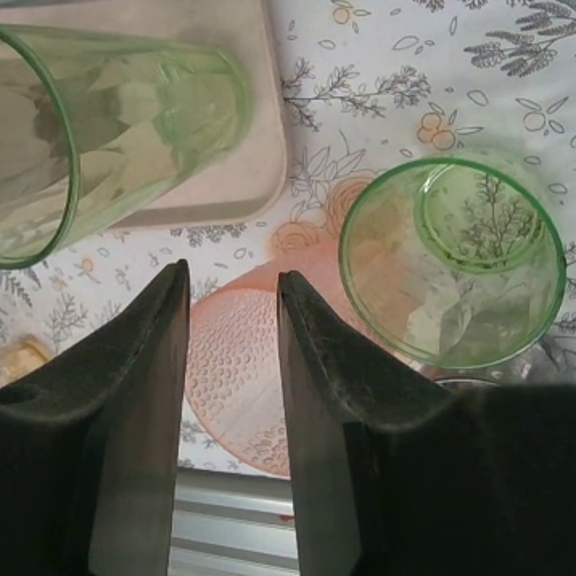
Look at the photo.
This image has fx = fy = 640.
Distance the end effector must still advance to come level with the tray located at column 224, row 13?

18.7 centimetres

